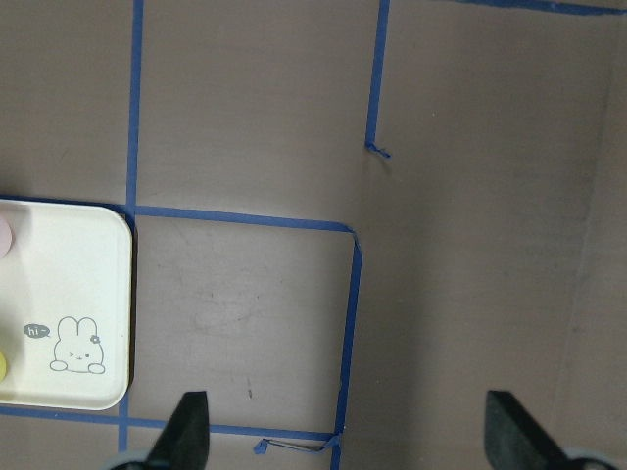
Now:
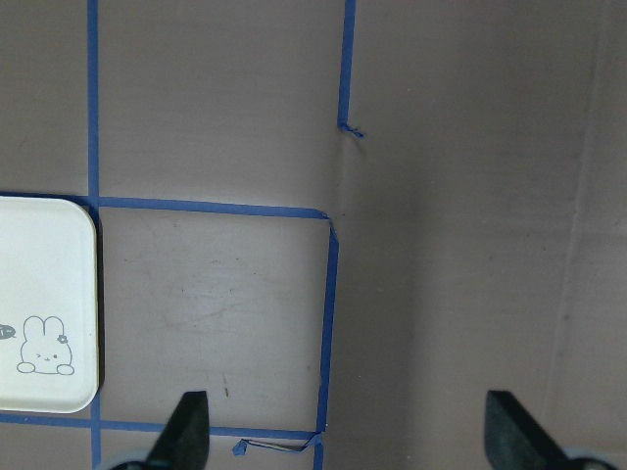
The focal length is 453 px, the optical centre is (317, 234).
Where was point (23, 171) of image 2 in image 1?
[64, 179]
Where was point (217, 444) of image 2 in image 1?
[238, 442]
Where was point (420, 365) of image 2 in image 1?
[435, 373]
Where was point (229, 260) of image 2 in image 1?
[257, 269]
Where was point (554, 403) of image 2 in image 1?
[560, 413]
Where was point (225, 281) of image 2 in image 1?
[253, 288]
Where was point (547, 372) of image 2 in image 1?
[554, 383]
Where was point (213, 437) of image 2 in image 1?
[235, 436]
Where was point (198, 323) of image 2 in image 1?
[225, 328]
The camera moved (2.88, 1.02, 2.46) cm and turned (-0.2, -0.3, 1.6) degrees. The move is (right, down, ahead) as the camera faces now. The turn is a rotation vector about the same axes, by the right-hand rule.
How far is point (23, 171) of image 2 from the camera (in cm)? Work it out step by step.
In image 1: (64, 179)
Lens distortion: small
Without the rotation = (64, 179) rotated by (0.2, 0.3, -1.6) degrees = (66, 185)
Shift in x = 66 - 23 = 43 px
Pixels from centre = 66 - 317 = -251 px
Depth = (focal length * move right - pixels from centre * move ahead) / shift = (453 * 2.88 - (-251) * 2.46) / 43 = (1304.64 - (-617.46)) / 43 = 1922.1 / 43 = 44.7 cm
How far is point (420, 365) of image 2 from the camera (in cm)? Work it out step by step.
In image 1: (435, 373)
Lens distortion: small
Without the rotation = (435, 373) rotated by (0.2, 0.3, -1.6) degrees = (441, 368)
Shift in x = 441 - 420 = 21 px
Pixels from centre = 441 - 317 = 124 px
Depth = (focal length * move right - pixels from centre * move ahead) / shift = (453 * 2.88 - 124 * 2.46) / 21 = (1304.64 - 305.04) / 21 = 999.6 / 21 = 47.6 cm
